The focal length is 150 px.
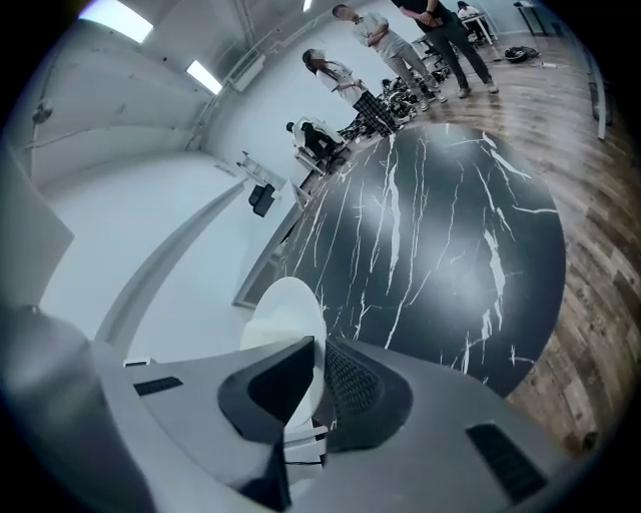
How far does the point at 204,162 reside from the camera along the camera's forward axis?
2412 mm

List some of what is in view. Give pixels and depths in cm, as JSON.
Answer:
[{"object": "white counter", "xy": [190, 262], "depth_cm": 109.3}]

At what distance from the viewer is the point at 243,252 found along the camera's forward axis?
5.515ft

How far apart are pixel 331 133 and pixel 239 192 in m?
2.061

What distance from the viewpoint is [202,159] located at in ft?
8.055

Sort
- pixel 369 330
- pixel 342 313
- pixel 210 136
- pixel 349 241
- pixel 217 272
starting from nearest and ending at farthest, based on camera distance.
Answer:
pixel 369 330, pixel 342 313, pixel 349 241, pixel 217 272, pixel 210 136

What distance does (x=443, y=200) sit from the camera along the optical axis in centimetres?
19.8

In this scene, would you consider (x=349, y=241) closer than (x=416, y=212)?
No

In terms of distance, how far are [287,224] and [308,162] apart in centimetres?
292.7

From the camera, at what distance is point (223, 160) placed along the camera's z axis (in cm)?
310.2

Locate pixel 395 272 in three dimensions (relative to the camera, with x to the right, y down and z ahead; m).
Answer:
(0.116, 0.021, 0.225)

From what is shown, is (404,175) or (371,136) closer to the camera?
(404,175)

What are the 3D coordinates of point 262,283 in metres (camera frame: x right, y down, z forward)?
(-0.627, 0.260, 1.549)

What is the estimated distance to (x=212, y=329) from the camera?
0.883 meters

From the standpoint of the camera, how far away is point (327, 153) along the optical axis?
98.83 inches

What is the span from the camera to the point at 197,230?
1.366 m

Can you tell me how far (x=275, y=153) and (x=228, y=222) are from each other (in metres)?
2.574

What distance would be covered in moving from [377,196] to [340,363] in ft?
1.155
